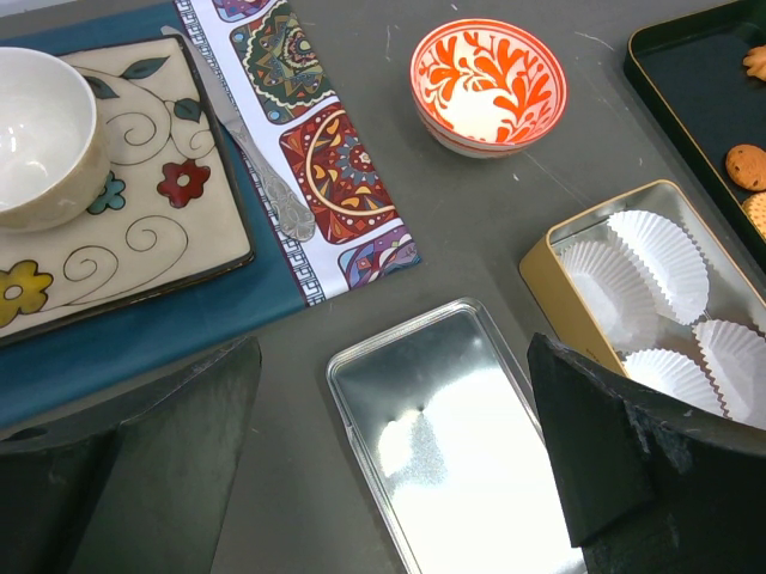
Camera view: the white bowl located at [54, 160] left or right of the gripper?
left
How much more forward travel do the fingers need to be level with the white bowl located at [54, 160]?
19.1 centimeters
